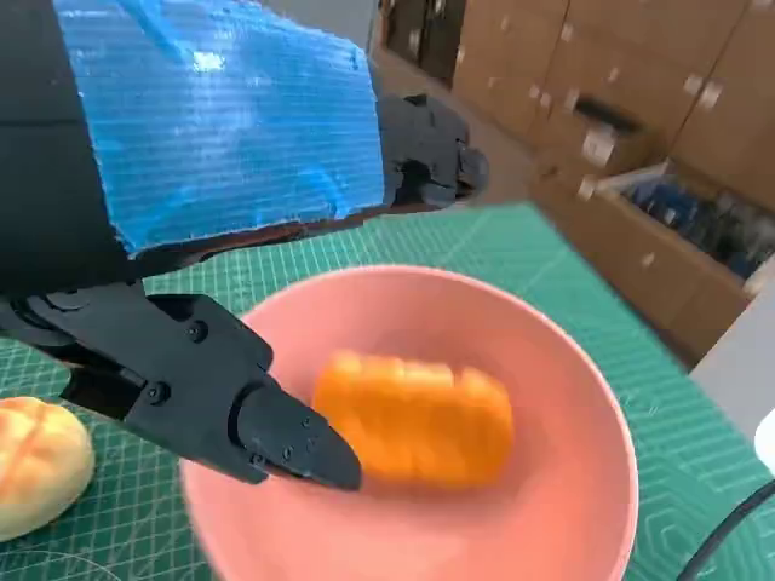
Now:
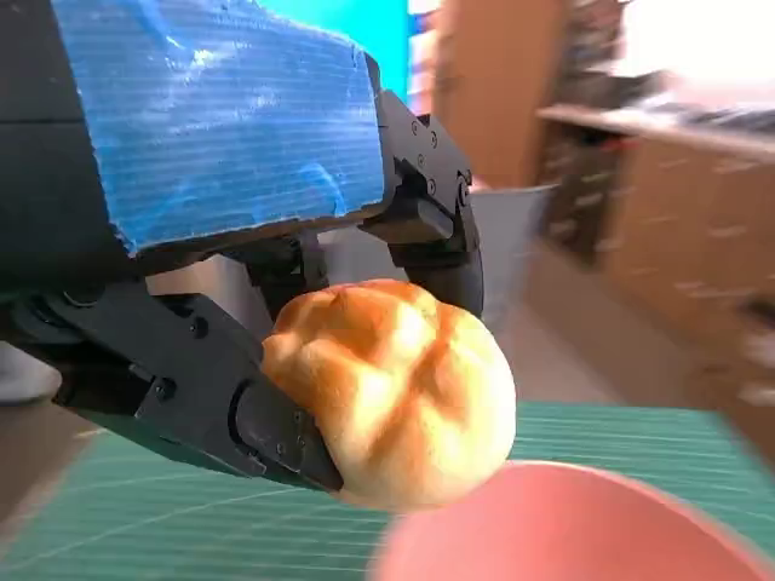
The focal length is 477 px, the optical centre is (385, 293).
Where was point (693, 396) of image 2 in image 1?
[536, 197]
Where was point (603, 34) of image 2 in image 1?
out of view
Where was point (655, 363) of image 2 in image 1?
[505, 172]
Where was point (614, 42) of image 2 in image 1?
out of view
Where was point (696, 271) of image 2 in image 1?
[539, 77]
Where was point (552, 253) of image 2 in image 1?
[406, 71]
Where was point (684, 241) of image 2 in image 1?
[528, 45]
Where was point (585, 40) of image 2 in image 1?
out of view
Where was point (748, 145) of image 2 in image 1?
out of view
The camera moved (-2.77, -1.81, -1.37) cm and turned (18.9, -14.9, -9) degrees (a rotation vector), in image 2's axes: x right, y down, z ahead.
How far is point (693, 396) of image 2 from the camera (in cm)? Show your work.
Match in image 1: (536, 197)
Lens distortion: small
Corrected for the turn = (536, 197) rotated by (-18.9, 14.9, 9) degrees = (690, 393)
Disparity in x = 690 − 693 = -3 px, too small to triangulate
Depth ≈ 159.9 cm
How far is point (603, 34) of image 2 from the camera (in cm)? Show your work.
Match in image 1: out of view, so can't triangulate
Depth ≈ 268.8 cm
